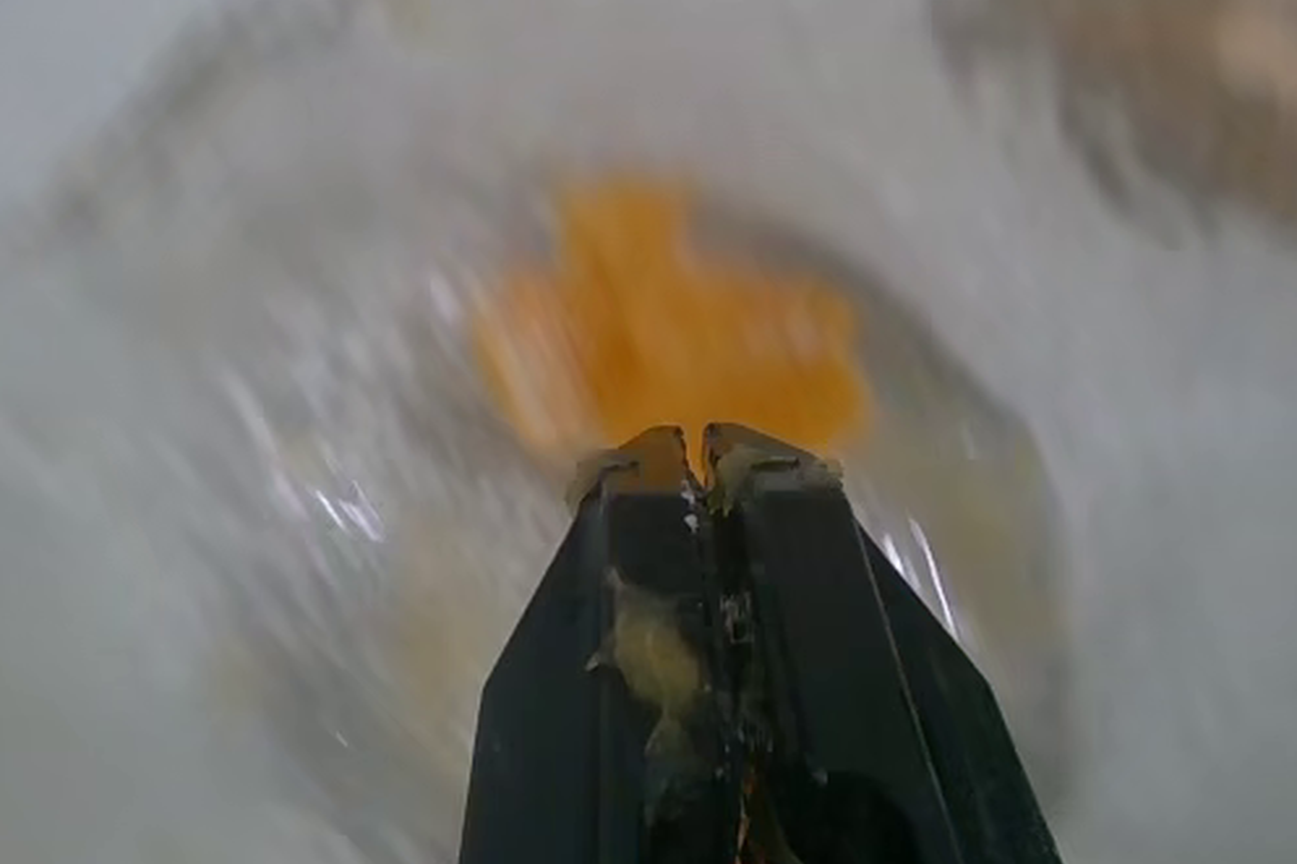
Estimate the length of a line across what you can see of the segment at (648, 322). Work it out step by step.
True size ≈ 6.7 cm
Edge pixels: (471, 322), (859, 322)
Size in the image = 859 - 471 = 388 px
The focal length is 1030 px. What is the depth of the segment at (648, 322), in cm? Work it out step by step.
Distance = focal length · true size / size in the image = 1030 · 6.7 / 388 = 17.8 cm
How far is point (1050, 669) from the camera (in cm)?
15.8
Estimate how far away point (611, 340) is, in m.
0.175
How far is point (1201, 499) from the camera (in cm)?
15.9
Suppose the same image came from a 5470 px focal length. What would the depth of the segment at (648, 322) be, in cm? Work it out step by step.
Distance = focal length · true size / size in the image = 5470 · 6.7 / 388 = 94.5 cm
